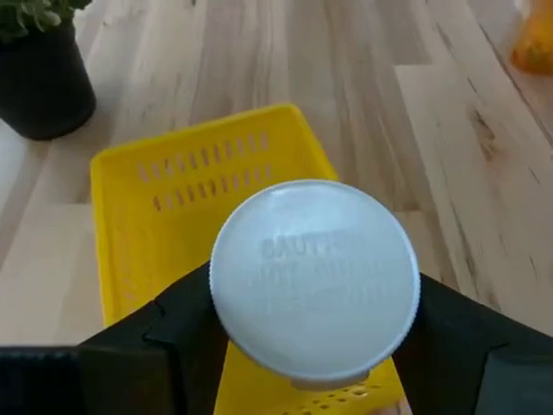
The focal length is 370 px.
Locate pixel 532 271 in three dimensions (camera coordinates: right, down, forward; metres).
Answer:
(0.146, 0.036, 0.210)

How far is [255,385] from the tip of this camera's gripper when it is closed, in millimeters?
101

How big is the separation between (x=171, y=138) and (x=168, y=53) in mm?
171

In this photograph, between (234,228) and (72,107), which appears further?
(72,107)

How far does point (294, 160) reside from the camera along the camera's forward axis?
212 millimetres

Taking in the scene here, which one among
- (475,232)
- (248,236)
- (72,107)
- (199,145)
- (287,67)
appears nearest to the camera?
(248,236)

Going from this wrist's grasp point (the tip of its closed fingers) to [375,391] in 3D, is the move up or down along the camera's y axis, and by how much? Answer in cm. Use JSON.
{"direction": "down", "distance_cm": 4.4}

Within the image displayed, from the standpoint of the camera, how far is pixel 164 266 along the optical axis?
0.700ft

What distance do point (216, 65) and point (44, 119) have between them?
14.0 centimetres

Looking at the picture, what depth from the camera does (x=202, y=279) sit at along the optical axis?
85 mm

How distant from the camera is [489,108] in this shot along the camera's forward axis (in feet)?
0.92

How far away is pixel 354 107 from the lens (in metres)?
0.29

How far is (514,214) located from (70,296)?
0.27 metres

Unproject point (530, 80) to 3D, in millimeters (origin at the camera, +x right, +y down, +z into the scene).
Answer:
(203, -102, 297)

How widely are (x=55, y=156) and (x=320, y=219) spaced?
0.25 meters

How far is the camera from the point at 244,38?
1.109 ft

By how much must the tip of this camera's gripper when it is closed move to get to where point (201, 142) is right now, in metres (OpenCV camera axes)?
(-0.051, -0.055, 0.093)

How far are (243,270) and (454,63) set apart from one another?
0.31 metres

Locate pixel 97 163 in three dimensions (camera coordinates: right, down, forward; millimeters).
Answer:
(-90, -22, 186)

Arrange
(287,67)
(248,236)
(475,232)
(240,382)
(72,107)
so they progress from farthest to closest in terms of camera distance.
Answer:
(287,67) > (72,107) > (475,232) > (240,382) > (248,236)

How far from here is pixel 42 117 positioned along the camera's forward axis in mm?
255

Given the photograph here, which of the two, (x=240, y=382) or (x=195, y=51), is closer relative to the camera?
(x=240, y=382)

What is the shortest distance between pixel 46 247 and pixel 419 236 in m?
0.23

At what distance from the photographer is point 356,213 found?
3.26 inches

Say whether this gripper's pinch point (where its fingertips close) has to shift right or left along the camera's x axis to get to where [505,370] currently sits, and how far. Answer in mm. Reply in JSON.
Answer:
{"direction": "right", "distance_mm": 25}

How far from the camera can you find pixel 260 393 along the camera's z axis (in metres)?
0.18

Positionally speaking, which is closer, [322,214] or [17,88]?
[322,214]
